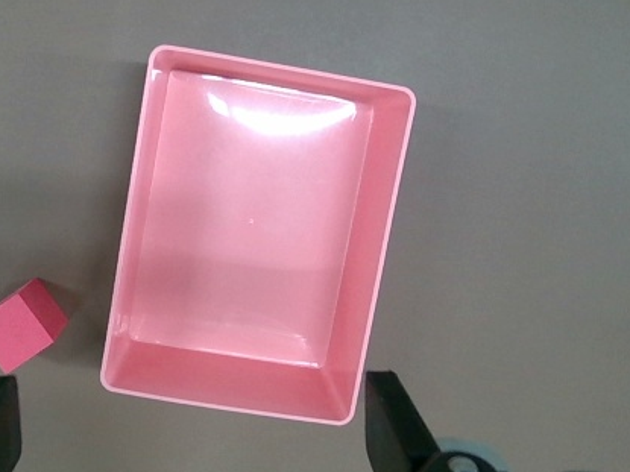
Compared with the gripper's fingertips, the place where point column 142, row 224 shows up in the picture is higher.
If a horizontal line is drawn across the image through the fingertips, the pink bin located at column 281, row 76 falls above it.
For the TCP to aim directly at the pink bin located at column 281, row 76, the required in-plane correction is 6.1 cm to the right and 10.1 cm up.
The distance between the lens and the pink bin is 55.0 cm.
